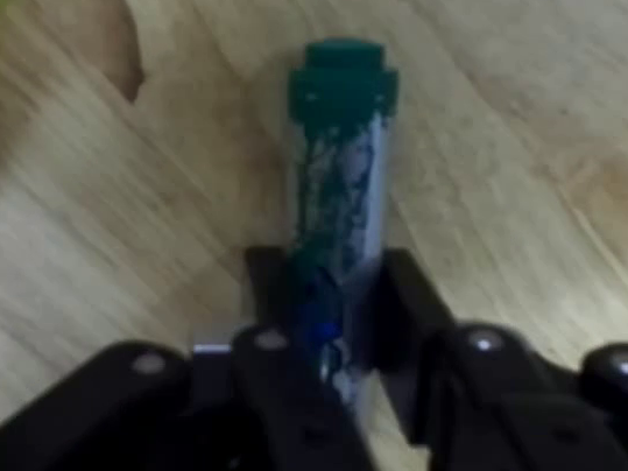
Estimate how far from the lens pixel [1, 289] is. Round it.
The camera is 7 in from pixel [1, 289].
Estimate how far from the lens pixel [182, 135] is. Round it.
The camera is 6 in from pixel [182, 135].
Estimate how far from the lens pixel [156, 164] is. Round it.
The camera is 6 in from pixel [156, 164].
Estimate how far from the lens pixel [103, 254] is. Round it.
The camera is 7 in from pixel [103, 254].
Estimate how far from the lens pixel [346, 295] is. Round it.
The camera is 6 in from pixel [346, 295].
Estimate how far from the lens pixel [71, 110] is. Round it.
The camera is 6 in from pixel [71, 110].
